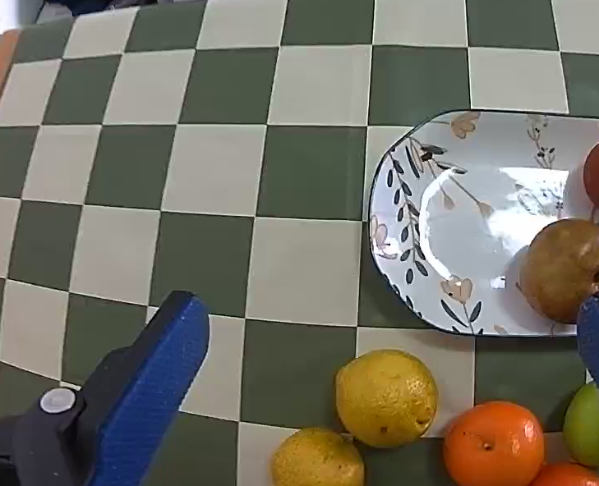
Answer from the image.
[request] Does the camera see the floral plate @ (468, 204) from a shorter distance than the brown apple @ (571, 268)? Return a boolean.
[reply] false
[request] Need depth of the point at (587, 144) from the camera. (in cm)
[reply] 31.0 centimetres
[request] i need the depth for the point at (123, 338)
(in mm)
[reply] 366 millimetres
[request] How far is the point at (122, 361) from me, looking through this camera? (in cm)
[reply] 9.3 centimetres
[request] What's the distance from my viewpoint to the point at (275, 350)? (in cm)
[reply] 34.2 centimetres
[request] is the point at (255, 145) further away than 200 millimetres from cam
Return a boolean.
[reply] true
